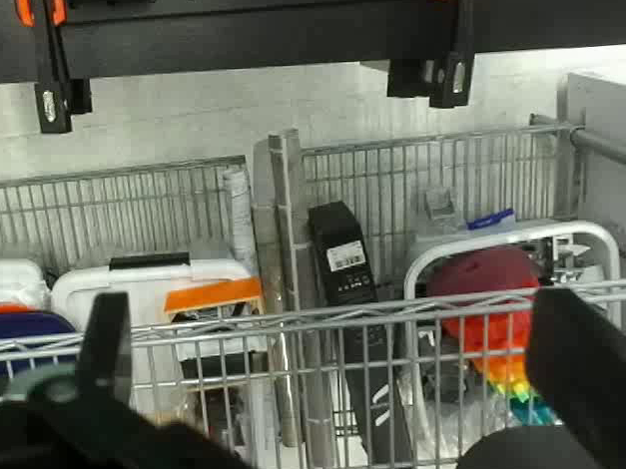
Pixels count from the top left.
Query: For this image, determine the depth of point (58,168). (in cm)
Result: about 123.9cm
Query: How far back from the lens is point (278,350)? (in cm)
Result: about 108.8cm
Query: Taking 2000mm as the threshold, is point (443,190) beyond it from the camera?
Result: no
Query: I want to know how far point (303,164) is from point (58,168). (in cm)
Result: about 44.1cm
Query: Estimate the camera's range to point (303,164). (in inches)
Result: about 44.8in
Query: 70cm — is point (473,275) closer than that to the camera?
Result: no
